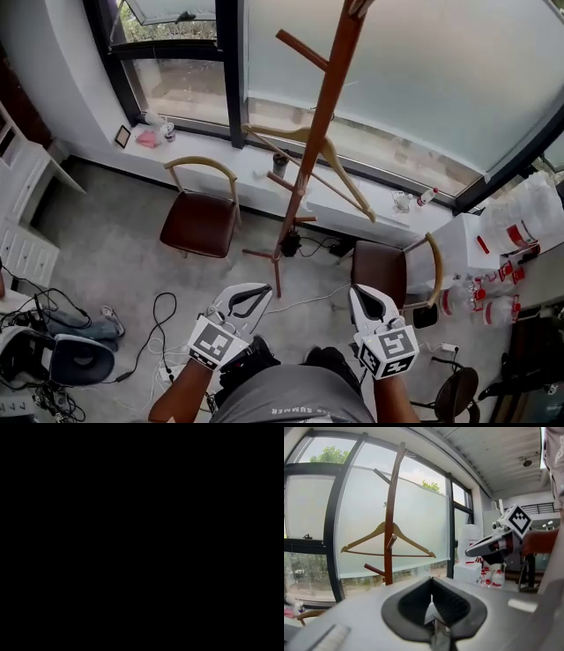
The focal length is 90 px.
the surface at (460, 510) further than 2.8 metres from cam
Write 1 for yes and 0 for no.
0
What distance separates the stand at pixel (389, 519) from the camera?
0.350 metres
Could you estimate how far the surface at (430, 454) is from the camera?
1.089 metres
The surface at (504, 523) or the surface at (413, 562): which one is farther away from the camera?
the surface at (413, 562)
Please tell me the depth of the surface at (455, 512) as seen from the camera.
1.687 metres
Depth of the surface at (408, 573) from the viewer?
1.189 metres
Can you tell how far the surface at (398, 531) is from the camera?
0.377 metres
